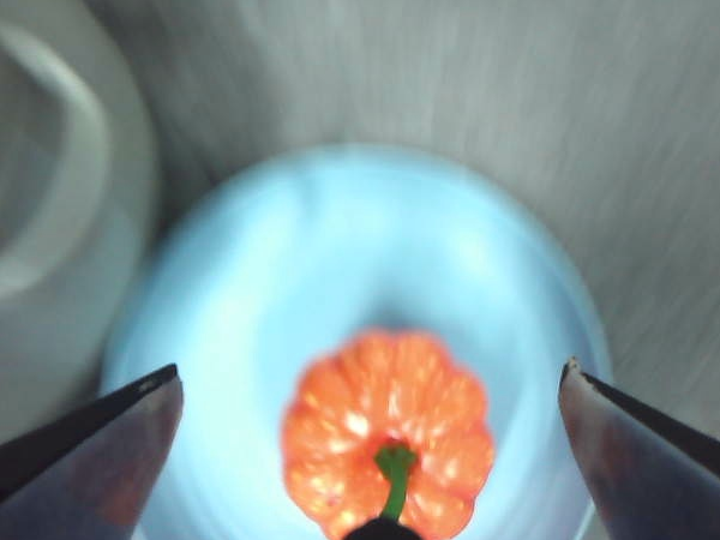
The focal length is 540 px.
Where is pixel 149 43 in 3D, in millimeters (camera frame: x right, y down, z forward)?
(-110, -119, 289)

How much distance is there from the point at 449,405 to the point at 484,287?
7.6 cm

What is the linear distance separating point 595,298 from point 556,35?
136mm

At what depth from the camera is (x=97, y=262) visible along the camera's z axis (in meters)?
0.196

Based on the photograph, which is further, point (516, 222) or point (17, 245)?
point (516, 222)

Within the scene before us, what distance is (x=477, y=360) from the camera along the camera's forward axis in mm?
239

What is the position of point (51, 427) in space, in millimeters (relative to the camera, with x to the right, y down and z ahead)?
(-54, 27, 95)

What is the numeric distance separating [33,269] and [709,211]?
26.9cm

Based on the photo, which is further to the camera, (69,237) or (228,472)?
(228,472)

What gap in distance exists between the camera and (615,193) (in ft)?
0.834

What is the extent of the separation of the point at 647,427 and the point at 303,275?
0.177m

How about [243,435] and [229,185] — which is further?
[229,185]

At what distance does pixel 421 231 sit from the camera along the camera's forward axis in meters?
0.249

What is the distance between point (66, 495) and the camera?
88 millimetres

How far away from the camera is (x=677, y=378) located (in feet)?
0.766

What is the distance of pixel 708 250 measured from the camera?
0.803 feet

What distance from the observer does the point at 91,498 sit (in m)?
0.094

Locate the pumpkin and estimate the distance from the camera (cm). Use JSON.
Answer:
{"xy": [388, 449], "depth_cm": 17.9}
